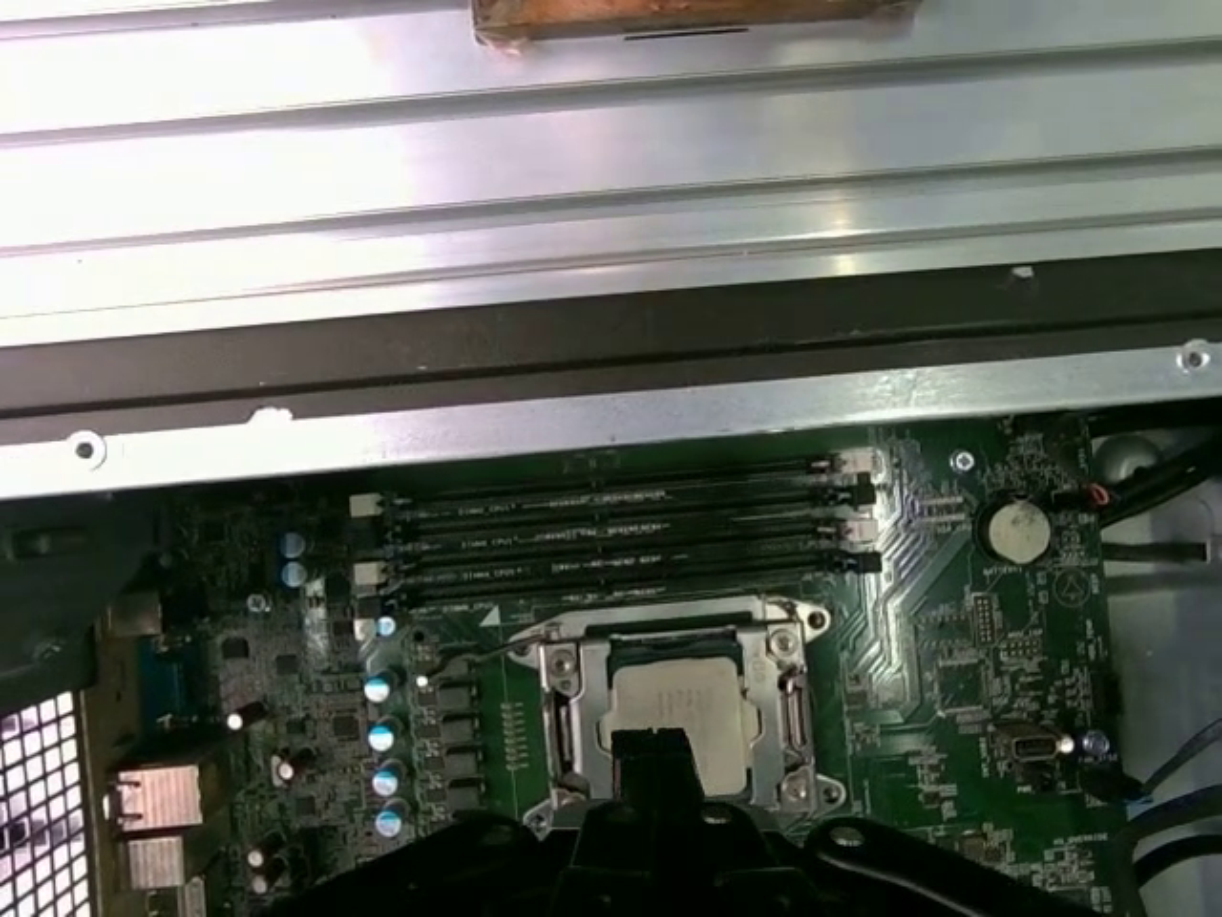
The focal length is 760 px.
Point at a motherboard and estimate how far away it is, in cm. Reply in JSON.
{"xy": [863, 612], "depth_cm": 24.2}
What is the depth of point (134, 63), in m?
0.263
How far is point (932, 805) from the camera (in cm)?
24.1
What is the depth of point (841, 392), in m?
0.093
